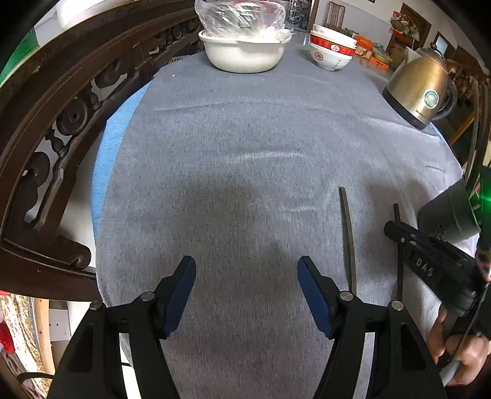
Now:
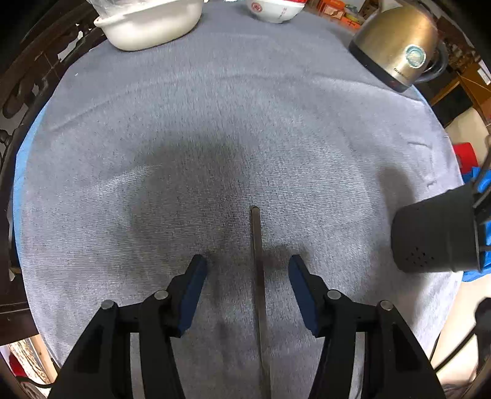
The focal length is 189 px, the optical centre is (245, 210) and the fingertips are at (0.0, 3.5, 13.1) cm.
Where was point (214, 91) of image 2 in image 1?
[306, 117]
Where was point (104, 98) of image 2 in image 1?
[207, 101]
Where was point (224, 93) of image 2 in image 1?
[313, 119]
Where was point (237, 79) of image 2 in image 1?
[318, 111]
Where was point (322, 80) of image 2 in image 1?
[368, 119]
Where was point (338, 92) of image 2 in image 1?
[379, 128]
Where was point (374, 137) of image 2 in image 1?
[403, 160]
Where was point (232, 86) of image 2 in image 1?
[317, 116]
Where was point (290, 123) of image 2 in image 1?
[354, 145]
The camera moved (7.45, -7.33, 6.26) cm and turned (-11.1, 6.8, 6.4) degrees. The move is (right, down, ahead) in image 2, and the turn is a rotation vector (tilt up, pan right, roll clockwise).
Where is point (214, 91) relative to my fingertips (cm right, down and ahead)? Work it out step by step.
In image 1: (306, 117)
Lens distortion: too large to triangulate
Estimated depth ≈ 15.8 cm
Right of the camera ≈ -3.1 cm
Down from the camera ≈ -11.7 cm
Offset = (right, down, depth) - fingertips = (-3.1, -11.7, 15.8) - (0.0, 3.5, 13.1) = (-3.1, -15.2, 2.7) cm
Between the fingers? no
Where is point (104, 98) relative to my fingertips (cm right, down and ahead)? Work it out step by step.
In image 1: (207, 101)
Lens distortion: too large to triangulate
Estimated depth ≈ 14.3 cm
Right of the camera ≈ -16.5 cm
Down from the camera ≈ -13.1 cm
Offset = (right, down, depth) - fingertips = (-16.5, -13.1, 14.3) - (0.0, 3.5, 13.1) = (-16.5, -16.6, 1.2) cm
Between the fingers? no
